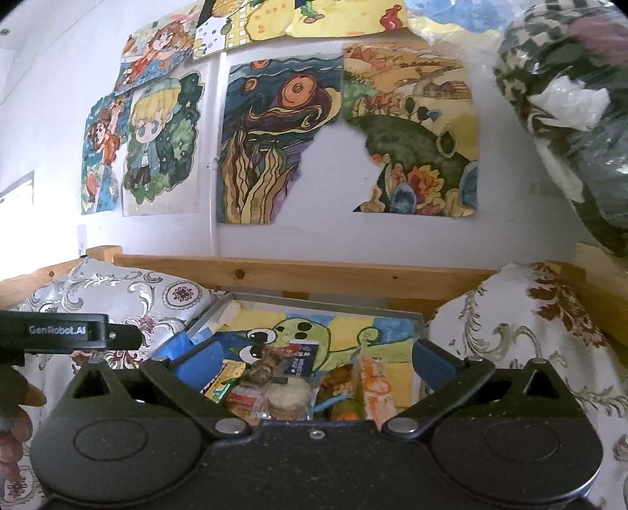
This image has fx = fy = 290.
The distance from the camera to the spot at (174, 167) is 60.2 centimetres.
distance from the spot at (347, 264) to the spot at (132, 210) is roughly 58.0 centimetres
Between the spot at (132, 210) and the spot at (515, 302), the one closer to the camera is the spot at (515, 302).
